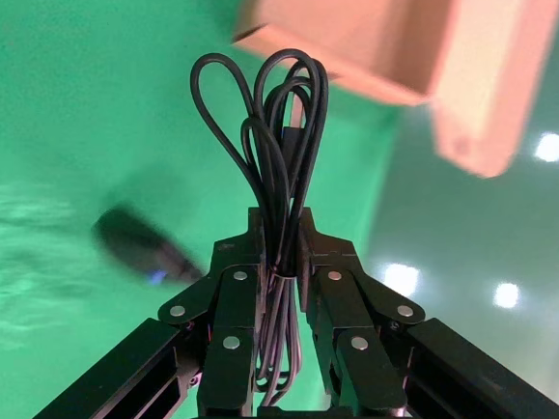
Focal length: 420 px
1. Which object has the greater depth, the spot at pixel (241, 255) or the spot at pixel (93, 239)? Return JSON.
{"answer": "spot at pixel (93, 239)"}
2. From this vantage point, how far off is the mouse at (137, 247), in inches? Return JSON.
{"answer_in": 13.1}
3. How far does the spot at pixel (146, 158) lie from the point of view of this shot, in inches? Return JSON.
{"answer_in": 12.8}
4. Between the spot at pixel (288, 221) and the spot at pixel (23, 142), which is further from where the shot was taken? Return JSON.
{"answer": "spot at pixel (23, 142)"}
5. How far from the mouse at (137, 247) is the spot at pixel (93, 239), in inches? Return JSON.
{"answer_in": 1.4}
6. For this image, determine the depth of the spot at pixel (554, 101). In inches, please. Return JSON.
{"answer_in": 22.1}
